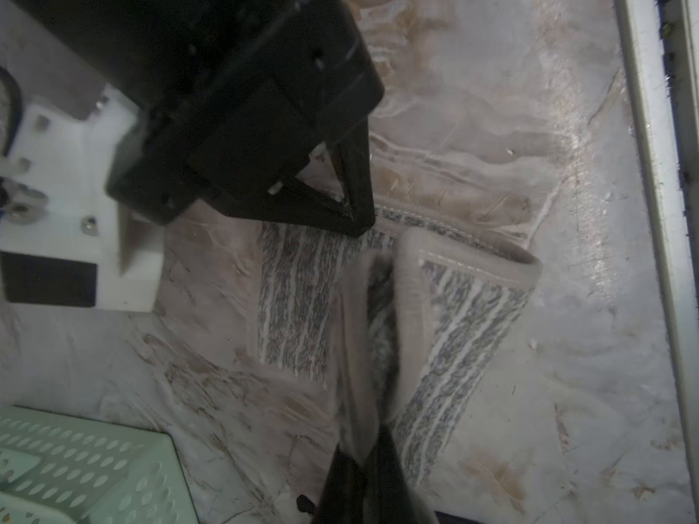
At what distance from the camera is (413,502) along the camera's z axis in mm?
65

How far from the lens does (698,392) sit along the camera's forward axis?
0.143 m

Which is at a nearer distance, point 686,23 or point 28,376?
point 686,23

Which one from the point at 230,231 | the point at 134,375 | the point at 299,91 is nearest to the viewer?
the point at 299,91

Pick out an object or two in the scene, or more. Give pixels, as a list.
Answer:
- grey striped dishcloth [452, 340]

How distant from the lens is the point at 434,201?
15.7cm

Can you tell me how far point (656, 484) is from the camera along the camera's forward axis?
0.160m

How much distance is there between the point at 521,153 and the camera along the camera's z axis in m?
0.140

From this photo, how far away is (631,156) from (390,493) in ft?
0.543

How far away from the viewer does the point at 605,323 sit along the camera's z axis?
0.147 metres

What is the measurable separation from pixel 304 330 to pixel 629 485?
222 millimetres

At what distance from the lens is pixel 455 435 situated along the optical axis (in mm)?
190

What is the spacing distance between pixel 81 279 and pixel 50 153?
0.038 metres

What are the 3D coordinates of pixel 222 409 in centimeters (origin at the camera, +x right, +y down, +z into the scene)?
(-10.3, 11.4, 24.5)

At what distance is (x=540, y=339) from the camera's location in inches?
6.25

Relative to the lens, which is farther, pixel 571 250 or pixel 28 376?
pixel 28 376

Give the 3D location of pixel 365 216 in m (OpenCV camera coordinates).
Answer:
(0.008, -0.021, 0.149)

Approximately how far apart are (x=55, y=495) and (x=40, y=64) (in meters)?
0.286
